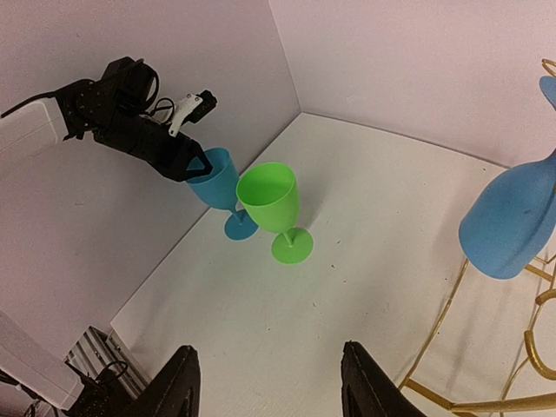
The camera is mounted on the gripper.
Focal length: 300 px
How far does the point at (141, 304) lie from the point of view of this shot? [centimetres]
approximately 54.0 centimetres
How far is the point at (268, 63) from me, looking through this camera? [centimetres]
approximately 64.8 centimetres
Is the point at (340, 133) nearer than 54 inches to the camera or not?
yes
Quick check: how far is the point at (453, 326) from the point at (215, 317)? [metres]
approximately 0.382 metres
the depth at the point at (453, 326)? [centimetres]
approximately 35.8 centimetres
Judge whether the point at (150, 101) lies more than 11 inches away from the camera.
yes
